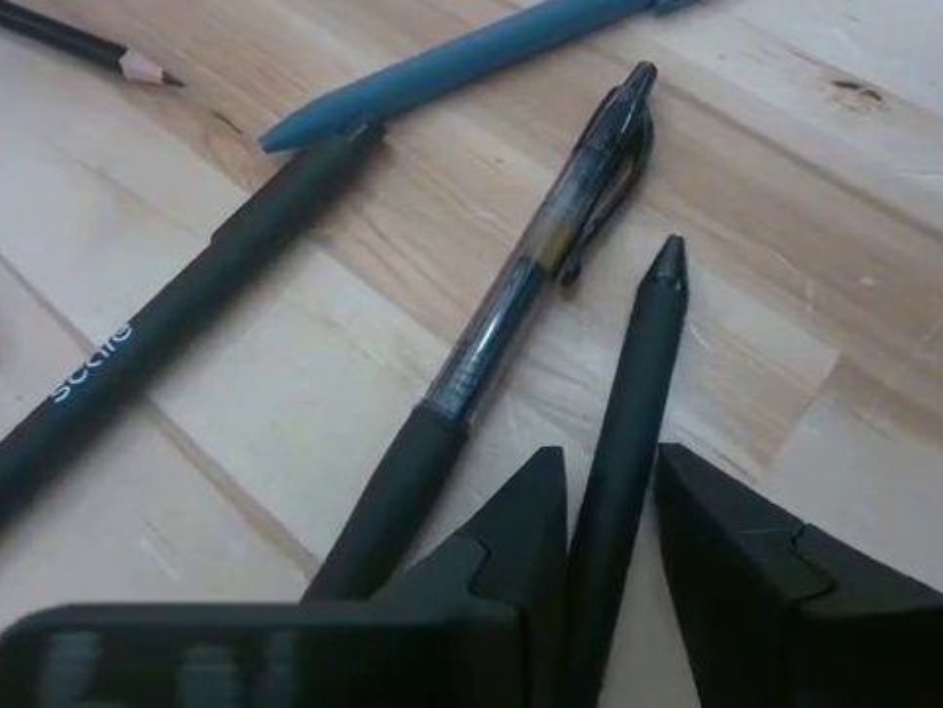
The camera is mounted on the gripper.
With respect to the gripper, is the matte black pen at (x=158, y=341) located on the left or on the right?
The answer is left.

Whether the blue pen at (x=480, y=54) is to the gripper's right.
No.

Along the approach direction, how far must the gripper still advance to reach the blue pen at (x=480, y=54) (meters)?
Approx. 0.062 meters.

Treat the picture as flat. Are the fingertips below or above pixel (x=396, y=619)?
In the picture, the fingertips are above pixel (x=396, y=619).

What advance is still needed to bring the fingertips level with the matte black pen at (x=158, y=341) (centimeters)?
It's 1.7 centimeters.

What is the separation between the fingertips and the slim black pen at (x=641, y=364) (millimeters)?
18 millimeters.

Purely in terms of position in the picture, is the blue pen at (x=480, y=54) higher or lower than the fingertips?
In the picture, the blue pen at (x=480, y=54) appears higher than the fingertips.

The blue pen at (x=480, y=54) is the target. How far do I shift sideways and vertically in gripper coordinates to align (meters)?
Move the gripper 0.027 meters to the left and 0.069 meters up.

